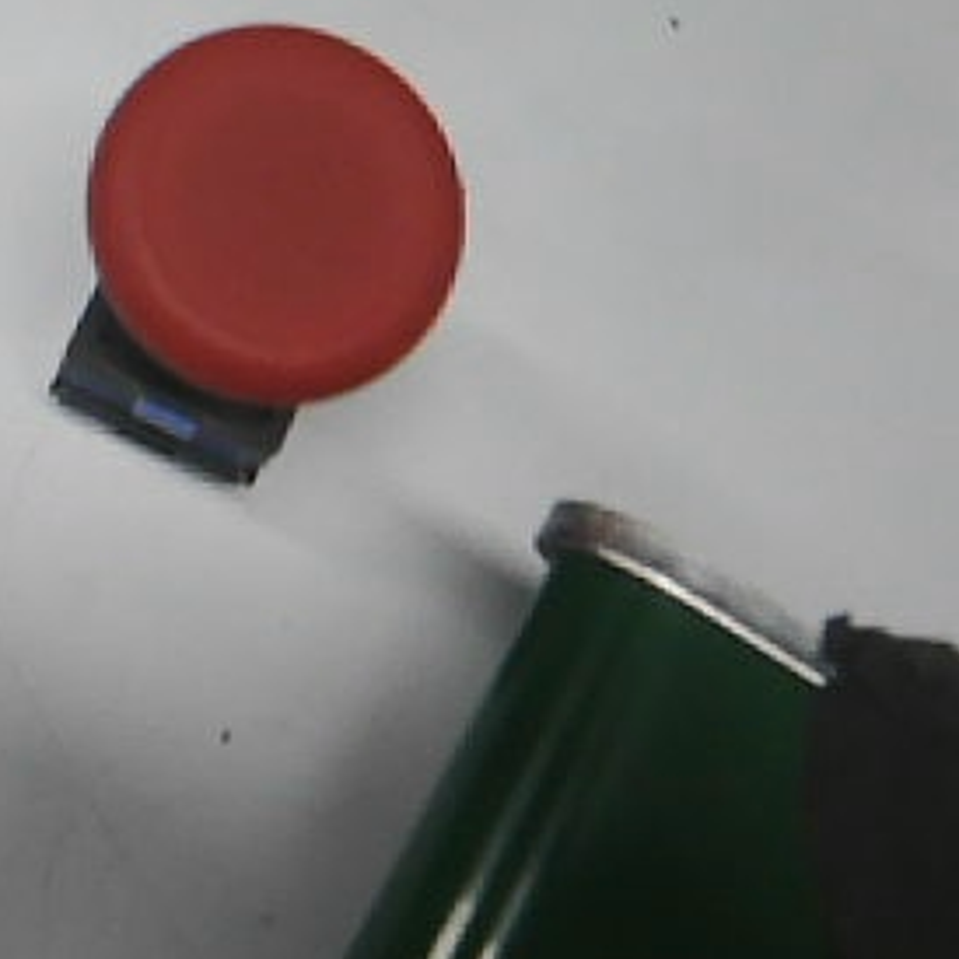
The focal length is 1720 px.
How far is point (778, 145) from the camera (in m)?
0.27
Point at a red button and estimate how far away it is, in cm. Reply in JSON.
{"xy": [271, 176], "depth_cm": 17.3}
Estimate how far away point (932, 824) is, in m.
0.10
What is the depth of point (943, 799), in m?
0.10
